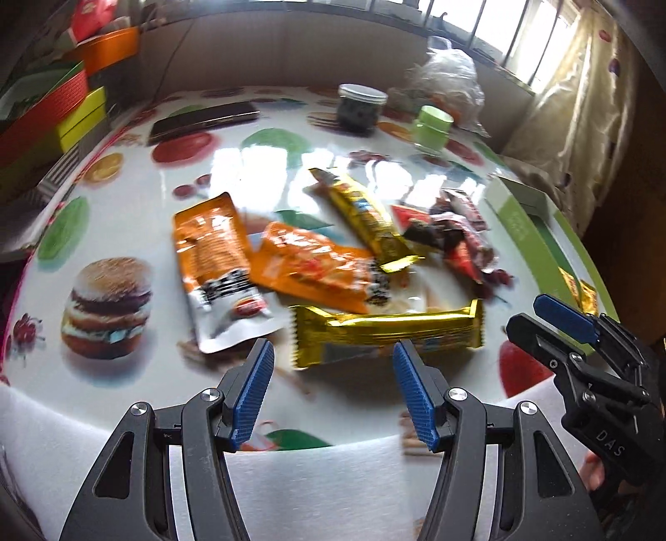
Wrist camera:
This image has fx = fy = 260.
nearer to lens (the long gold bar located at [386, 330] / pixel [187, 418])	pixel [187, 418]
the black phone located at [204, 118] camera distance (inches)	11
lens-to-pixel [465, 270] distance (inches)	7
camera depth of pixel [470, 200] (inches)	9
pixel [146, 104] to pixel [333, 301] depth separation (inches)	7
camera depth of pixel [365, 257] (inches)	7
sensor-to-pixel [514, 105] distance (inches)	20
